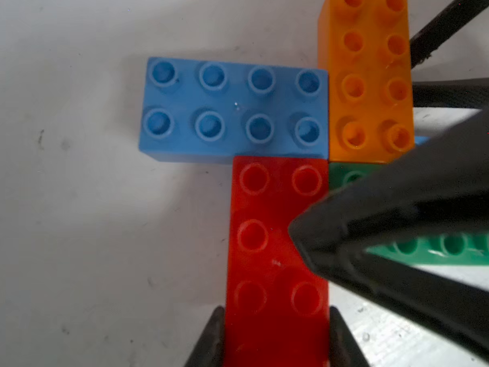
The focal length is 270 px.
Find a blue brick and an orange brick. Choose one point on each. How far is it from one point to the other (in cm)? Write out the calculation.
Blue brick: at (221, 111), depth ≈ 9.0 cm
Orange brick: at (363, 18), depth ≈ 10.0 cm
Difference across the image ≈ 6.1 cm
Depth difference = 10.0 - 9.0 = 1.0 cm
Distance = √(difference across the image² + depth difference²) = √(6.1² + 1.0²) = 6.2 cm
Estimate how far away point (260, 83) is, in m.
0.093
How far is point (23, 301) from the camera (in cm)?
11.3
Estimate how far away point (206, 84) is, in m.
0.091
